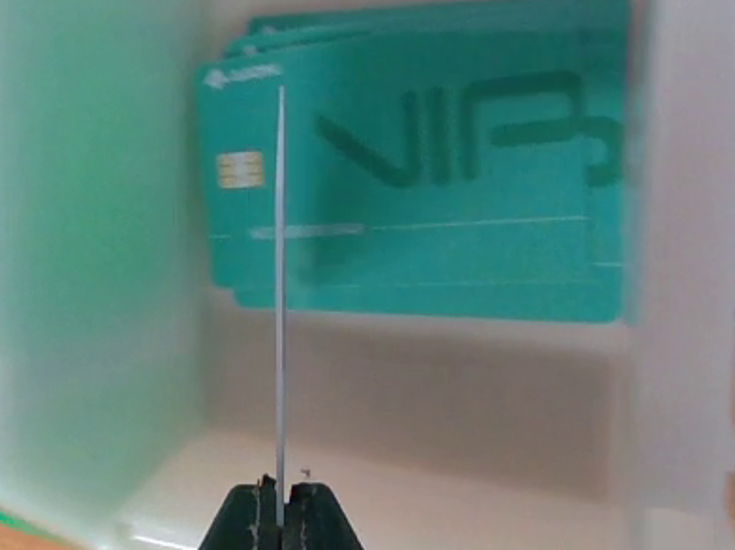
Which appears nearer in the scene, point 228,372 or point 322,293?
point 322,293

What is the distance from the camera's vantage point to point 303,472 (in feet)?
0.607

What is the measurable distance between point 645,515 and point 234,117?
119 millimetres

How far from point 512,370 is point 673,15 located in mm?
99

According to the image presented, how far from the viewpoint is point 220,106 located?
0.169m

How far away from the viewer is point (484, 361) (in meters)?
0.172

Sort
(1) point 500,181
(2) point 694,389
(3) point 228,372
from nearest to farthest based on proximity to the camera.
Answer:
(2) point 694,389 → (1) point 500,181 → (3) point 228,372

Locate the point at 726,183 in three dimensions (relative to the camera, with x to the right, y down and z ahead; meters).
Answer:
(0.038, -0.010, 0.084)

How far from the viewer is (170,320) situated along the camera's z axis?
17.3 centimetres

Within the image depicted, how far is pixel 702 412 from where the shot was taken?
0.088 meters

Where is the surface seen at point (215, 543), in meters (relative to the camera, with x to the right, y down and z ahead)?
(-0.015, 0.027, 0.074)

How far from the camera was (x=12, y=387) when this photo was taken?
12.6cm

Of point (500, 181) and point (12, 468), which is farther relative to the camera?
point (500, 181)

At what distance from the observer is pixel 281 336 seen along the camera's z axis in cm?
18.2

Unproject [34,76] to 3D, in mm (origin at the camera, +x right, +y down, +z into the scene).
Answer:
(-59, -36, 125)

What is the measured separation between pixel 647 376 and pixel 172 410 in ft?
0.396

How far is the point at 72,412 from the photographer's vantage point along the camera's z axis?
141 mm

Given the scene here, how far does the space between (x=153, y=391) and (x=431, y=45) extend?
0.099 m

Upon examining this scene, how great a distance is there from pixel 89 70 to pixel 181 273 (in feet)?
0.182

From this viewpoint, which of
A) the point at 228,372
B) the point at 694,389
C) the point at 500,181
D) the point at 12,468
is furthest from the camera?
the point at 228,372

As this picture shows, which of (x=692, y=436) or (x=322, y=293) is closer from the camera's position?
(x=692, y=436)

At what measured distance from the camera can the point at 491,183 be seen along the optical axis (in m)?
0.154

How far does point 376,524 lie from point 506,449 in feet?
0.111
